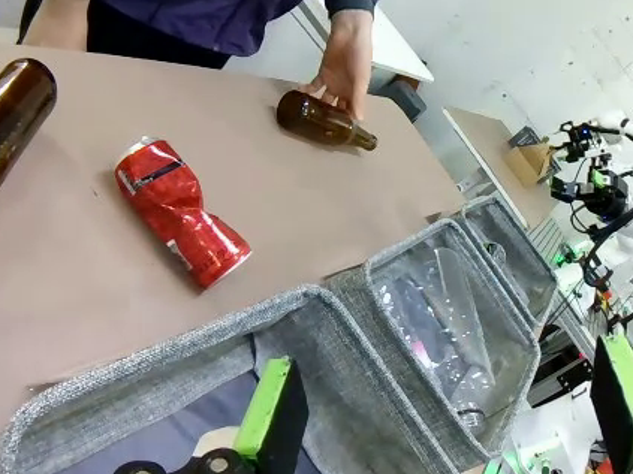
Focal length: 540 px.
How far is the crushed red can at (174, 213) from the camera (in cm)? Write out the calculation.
True size ≈ 5.0 cm
Endpoints: (152, 231), (201, 193)
Size in pixels = √((201 - 152)² + (231 - 193)²) = 62 px
Depth = focal length · true size / size in pixels = 540 · 5.0 / 62 = 43.5 cm
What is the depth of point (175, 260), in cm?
42.1
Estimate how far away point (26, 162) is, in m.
0.35
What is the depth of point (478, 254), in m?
0.71
